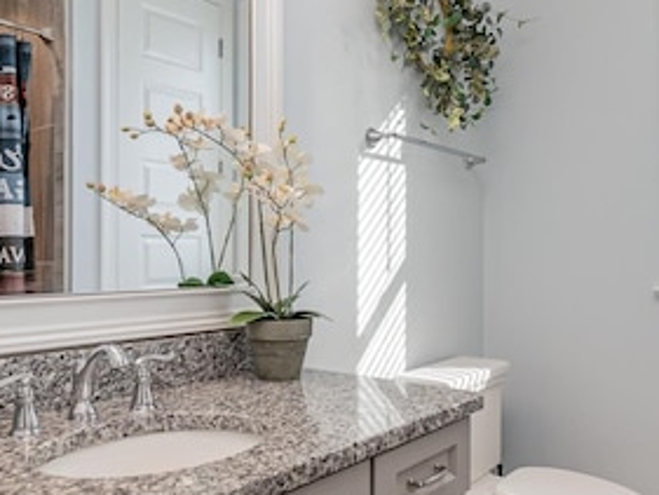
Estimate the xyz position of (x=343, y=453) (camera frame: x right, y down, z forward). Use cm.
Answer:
(2, 29, 97)

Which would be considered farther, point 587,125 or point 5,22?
point 587,125

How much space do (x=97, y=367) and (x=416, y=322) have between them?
1.19 m

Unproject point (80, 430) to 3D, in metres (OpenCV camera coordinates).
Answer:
(-0.39, 0.29, 1.09)

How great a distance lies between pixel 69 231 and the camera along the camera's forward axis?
1275 mm

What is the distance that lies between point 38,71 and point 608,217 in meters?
1.84

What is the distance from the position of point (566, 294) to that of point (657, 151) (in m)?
0.57

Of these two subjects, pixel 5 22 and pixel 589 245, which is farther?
pixel 589 245

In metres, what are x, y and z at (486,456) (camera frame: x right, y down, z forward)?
(0.51, 0.67, 2.21)

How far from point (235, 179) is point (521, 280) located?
1360 millimetres

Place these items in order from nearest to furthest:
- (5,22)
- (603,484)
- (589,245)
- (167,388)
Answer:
(5,22)
(167,388)
(603,484)
(589,245)

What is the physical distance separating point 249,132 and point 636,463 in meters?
1.69

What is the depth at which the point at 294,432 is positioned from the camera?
1.06m

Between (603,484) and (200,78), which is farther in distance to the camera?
(603,484)

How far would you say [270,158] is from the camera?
1618mm

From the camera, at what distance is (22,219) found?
3.97 feet

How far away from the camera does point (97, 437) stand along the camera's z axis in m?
1.09

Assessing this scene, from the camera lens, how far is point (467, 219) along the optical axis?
2508 millimetres

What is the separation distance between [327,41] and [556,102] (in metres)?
0.99

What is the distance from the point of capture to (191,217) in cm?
150

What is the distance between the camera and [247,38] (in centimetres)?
160

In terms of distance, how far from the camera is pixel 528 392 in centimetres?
249

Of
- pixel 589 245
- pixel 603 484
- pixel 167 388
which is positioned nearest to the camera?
pixel 167 388
